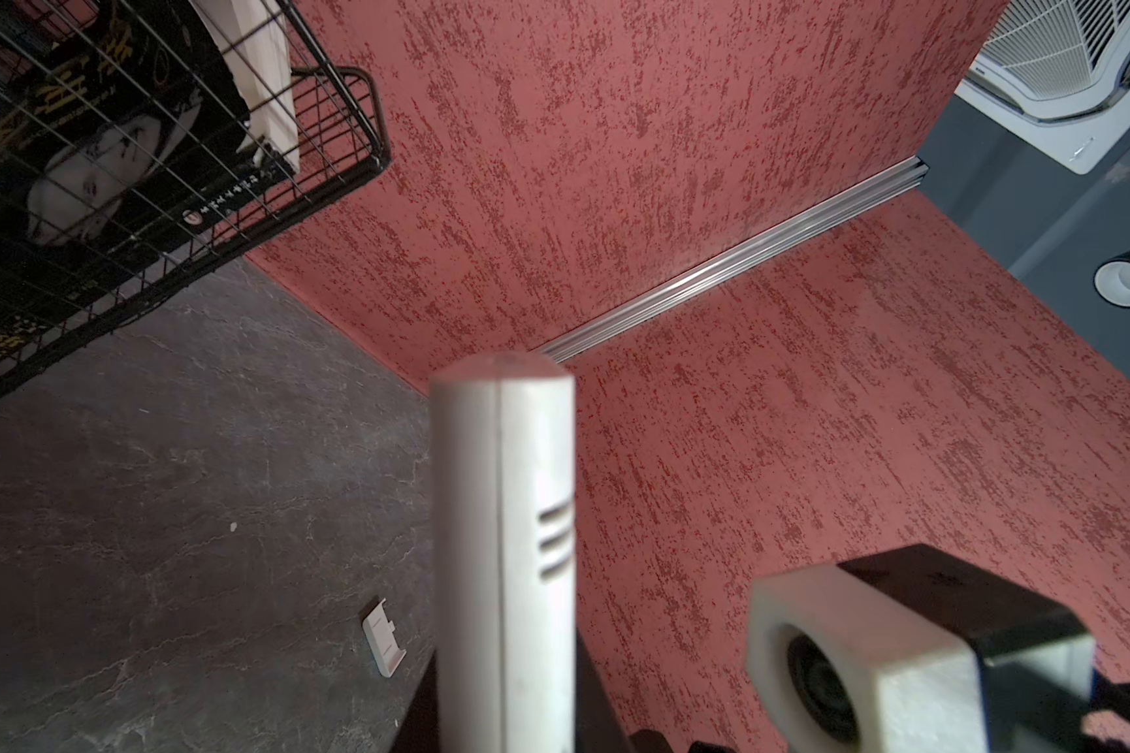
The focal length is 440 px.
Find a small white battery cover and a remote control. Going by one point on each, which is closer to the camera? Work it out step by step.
Small white battery cover: pixel (384, 635), depth ≈ 44.1 cm
Remote control: pixel (505, 543), depth ≈ 4.6 cm
Depths: 4.6 < 44.1
Closer: remote control
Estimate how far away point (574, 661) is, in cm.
7.7
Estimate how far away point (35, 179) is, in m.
0.20
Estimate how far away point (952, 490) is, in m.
0.60
